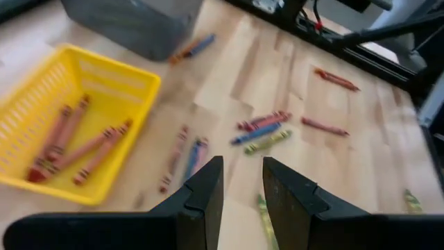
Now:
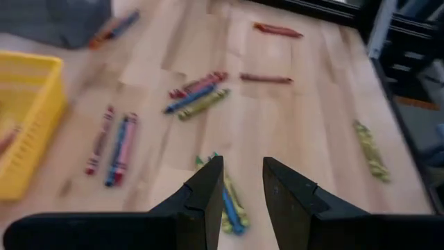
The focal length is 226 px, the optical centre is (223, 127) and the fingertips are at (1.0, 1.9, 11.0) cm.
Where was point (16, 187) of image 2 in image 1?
[100, 193]
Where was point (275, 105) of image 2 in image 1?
[331, 156]
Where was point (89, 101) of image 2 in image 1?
[166, 116]
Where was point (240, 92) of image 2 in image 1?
[301, 136]
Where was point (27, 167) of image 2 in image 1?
[110, 174]
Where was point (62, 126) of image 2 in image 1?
[140, 138]
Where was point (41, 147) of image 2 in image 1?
[123, 157]
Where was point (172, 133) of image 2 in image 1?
[237, 166]
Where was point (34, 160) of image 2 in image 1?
[116, 169]
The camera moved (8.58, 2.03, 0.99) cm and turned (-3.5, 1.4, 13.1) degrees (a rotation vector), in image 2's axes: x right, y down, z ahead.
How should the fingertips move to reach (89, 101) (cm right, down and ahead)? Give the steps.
Match in image 1: (166, 116)
Lens distortion: small
Corrected for the turn = (166, 116) rotated by (3.5, -1.4, -13.1) degrees = (157, 116)
Shift in x = 157 - 89 = 68 px
Pixels from centre = 157 - 223 = -66 px
Depth = (focal length * move right - pixels from centre * move ahead) / shift = (226 * 8.58 - (-66) * 0.99) / 68 = (1939.08 - (-65.34)) / 68 = 2004.42 / 68 = 29.5 cm
Right of the camera ~ -17.7 cm
Down from the camera ~ -3.5 cm
Offset = (right, down, depth) - fingertips = (-17.7, -3.5, 29.5) - (1.0, 1.9, 11.0) = (-18.7, -5.4, 18.5) cm
Is that point where the fingertips would close? no
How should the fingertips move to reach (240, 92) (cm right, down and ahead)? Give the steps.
Match in image 1: (301, 136)
Lens distortion: small
Corrected for the turn = (301, 136) rotated by (3.5, -1.4, -13.1) degrees = (293, 105)
Shift in x = 293 - 240 = 53 px
Pixels from centre = 293 - 223 = 70 px
Depth = (focal length * move right - pixels from centre * move ahead) / shift = (226 * 8.58 - 70 * 0.99) / 53 = (1939.08 - 69.3) / 53 = 1869.78 / 53 = 35.3 cm
Right of the camera = (x - centre x) * depth / focal length = (240 - 223) * 35.3 / 226 = 2.7 cm
Down from the camera = (y - centre y) * depth / focal length = (92 - 127) * 35.3 / 226 = -5.5 cm
Offset = (right, down, depth) - fingertips = (2.7, -5.5, 35.3) - (1.0, 1.9, 11.0) = (1.7, -7.4, 24.3) cm
Is that point where the fingertips would close? no
